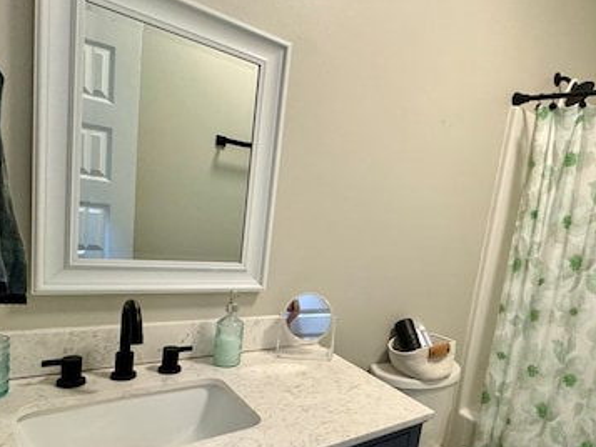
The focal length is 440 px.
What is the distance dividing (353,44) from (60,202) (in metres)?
0.93

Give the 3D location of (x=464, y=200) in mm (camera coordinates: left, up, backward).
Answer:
(-722, 94, -1833)

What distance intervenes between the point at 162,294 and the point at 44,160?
0.40m

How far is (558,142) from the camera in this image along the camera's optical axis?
5.72 ft

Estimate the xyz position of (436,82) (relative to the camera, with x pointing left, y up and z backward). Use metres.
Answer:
(-0.52, 0.51, -1.66)

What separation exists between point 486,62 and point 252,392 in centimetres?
152

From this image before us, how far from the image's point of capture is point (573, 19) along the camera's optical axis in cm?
196

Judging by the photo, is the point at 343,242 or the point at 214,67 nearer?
the point at 214,67

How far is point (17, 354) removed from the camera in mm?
1111

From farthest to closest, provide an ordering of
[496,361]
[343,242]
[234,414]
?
[496,361] > [343,242] > [234,414]

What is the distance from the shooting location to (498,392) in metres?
1.81

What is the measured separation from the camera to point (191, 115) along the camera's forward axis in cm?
129

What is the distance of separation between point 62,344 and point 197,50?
0.79 meters

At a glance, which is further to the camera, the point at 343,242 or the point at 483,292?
the point at 483,292

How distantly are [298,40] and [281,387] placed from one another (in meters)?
0.98

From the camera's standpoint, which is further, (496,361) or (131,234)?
(496,361)

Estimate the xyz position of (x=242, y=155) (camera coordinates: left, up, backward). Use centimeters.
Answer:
(14, 18, -135)

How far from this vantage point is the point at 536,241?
1.77m

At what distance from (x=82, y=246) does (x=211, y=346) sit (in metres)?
0.42

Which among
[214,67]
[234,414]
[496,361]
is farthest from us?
[496,361]

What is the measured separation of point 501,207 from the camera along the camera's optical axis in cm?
193

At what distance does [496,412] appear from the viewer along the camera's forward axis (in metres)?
1.80

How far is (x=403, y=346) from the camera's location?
1572 millimetres
